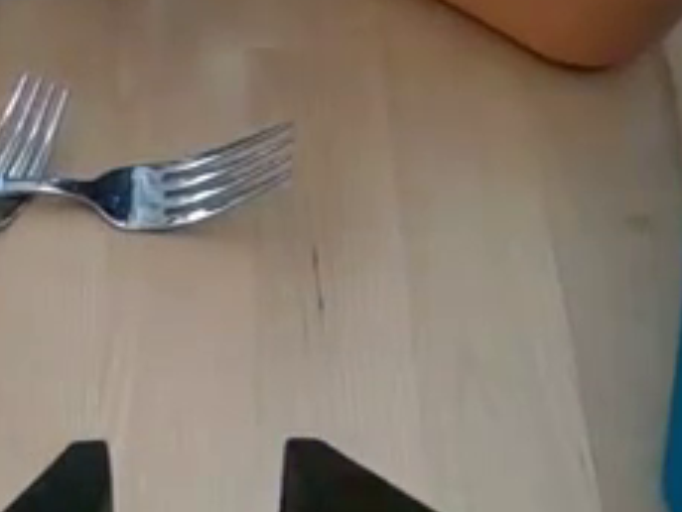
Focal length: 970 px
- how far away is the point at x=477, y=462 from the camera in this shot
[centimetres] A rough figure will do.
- Roughly 29 cm from the viewpoint.
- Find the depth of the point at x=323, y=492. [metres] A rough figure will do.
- The camera is 0.09 m from the point at x=323, y=492.
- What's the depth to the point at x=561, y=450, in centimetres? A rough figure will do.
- The depth is 29 cm.
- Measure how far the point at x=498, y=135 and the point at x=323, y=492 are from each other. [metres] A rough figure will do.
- I'd say 0.27 m.
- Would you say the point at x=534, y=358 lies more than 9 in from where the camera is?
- Yes
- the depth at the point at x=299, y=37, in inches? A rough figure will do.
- Depth: 14 in.
